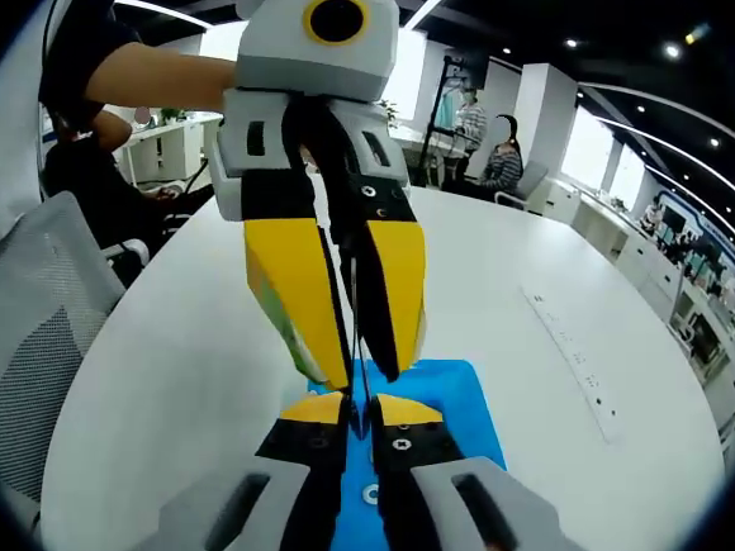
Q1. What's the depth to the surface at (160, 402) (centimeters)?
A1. 15.5 centimeters

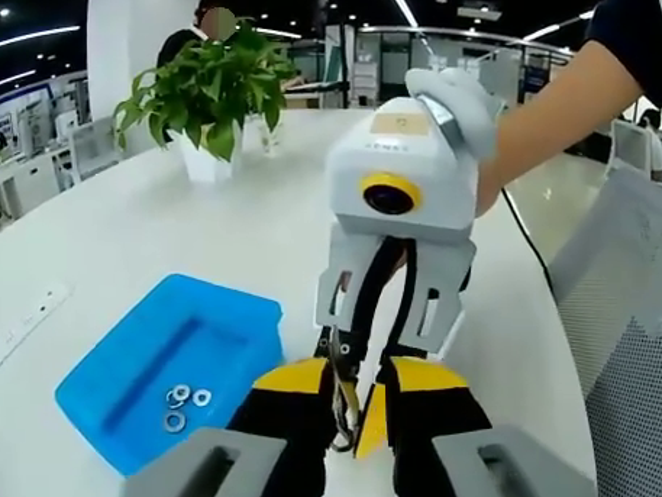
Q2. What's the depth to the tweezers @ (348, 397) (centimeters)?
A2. 14.6 centimeters

